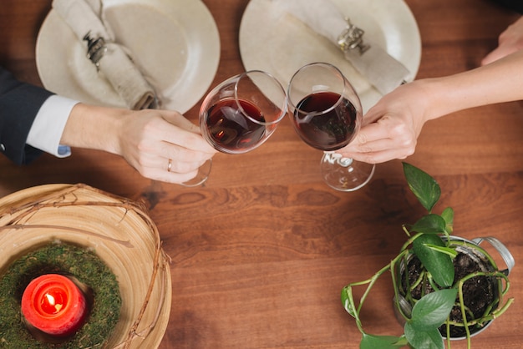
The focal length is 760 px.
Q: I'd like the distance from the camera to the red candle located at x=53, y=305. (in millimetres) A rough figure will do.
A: about 913 millimetres
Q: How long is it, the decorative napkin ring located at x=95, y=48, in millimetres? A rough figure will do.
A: about 53 millimetres
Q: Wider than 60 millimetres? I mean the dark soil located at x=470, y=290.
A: yes
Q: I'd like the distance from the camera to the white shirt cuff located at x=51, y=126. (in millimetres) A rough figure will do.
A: about 1017 millimetres
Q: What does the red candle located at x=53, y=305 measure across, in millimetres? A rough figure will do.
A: about 71 millimetres
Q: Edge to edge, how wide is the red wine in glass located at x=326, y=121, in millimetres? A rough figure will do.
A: about 75 millimetres
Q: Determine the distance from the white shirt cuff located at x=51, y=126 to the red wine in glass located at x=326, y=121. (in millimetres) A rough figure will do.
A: about 380 millimetres
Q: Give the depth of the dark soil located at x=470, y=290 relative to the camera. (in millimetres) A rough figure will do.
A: about 928 millimetres
